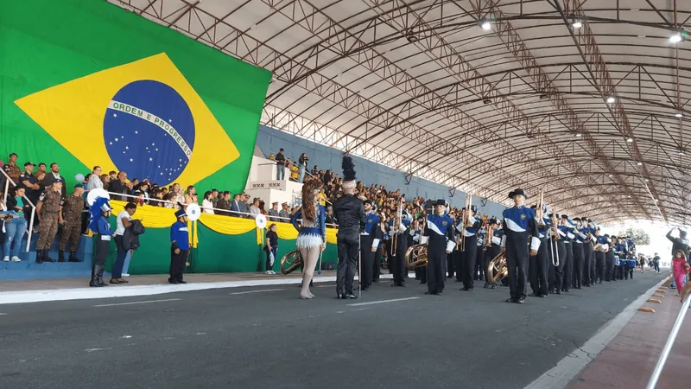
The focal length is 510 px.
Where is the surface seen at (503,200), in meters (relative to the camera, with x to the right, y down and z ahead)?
(20.97, 0.86, 67.88)

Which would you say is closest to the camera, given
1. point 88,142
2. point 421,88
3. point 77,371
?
point 77,371

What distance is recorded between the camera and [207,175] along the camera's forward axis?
17531 millimetres

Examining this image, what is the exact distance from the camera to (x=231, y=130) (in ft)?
60.0

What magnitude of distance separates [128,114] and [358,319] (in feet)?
38.9

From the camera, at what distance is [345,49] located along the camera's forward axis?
27.3m

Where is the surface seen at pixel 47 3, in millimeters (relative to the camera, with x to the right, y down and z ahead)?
(-7742, -4978, 13273)

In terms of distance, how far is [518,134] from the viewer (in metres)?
43.7

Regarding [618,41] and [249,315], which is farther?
[618,41]

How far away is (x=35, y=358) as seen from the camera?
3723 mm

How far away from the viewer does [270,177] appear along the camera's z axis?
25.4m

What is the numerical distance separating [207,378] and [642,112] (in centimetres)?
3991

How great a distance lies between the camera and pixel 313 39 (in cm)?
2694

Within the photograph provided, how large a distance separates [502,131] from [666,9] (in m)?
23.3

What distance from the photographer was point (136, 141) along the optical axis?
1532cm

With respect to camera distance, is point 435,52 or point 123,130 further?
point 435,52

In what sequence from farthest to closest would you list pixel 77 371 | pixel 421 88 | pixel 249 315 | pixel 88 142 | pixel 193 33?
pixel 421 88 → pixel 193 33 → pixel 88 142 → pixel 249 315 → pixel 77 371

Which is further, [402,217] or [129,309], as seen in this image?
[402,217]

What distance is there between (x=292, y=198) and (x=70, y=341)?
19.7 metres

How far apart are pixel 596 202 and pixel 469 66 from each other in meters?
56.3

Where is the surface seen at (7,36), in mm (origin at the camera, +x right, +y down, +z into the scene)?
(-8260, -3850, 12461)

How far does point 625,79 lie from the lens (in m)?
29.9

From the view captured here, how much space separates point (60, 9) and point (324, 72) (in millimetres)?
17847
